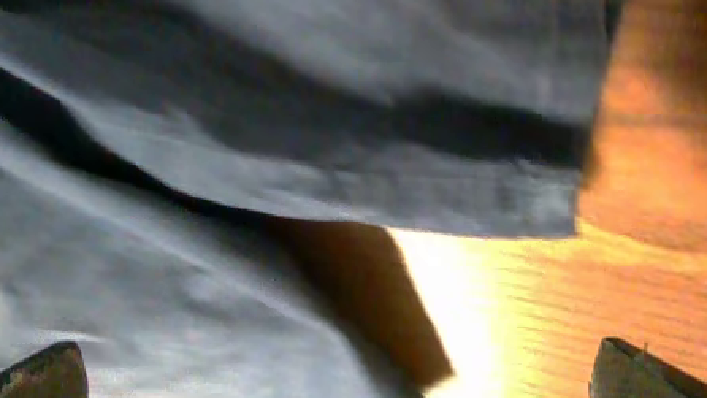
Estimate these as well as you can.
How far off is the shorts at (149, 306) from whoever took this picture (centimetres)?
Roughly 20.8 cm.
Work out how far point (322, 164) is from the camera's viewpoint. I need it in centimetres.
Roughly 17.3 cm.
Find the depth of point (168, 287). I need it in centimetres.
Roughly 20.6 cm.
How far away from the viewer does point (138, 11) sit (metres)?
Roughly 0.188 m.
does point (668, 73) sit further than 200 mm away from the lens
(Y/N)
N.
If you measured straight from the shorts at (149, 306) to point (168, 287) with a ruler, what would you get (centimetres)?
Roughly 1.2 cm.
